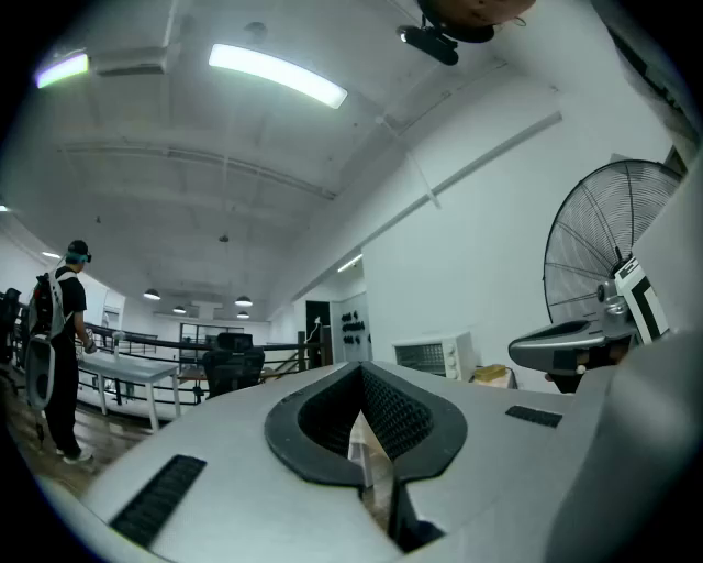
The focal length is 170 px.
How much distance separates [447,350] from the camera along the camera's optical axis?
68.6 centimetres

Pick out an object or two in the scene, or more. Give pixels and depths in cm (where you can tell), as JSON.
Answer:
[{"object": "toaster oven", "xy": [432, 355], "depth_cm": 98.9}, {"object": "fan", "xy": [610, 238]}]

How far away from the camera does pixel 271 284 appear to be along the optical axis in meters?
5.584

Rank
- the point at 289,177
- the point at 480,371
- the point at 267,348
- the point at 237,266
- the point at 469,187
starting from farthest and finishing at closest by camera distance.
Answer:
the point at 237,266, the point at 289,177, the point at 267,348, the point at 469,187, the point at 480,371

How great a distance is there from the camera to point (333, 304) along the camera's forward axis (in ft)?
18.841

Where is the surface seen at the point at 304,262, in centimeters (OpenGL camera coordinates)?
(-112.4, 38.0, -351.2)

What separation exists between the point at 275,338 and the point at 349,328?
8.661ft

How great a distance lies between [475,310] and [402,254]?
2.572 feet

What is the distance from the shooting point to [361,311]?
4.996 metres

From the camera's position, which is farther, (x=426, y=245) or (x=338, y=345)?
(x=338, y=345)

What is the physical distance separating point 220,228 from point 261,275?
240.7 centimetres

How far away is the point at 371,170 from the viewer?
1961 mm

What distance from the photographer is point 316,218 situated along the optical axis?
10.733 feet

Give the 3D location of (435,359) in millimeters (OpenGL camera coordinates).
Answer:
(518, -520, -965)

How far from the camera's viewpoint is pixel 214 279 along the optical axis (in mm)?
4662

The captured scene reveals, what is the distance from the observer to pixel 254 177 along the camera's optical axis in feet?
6.834

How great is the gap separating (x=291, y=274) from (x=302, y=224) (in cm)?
138.7

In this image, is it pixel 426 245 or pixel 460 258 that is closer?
pixel 460 258
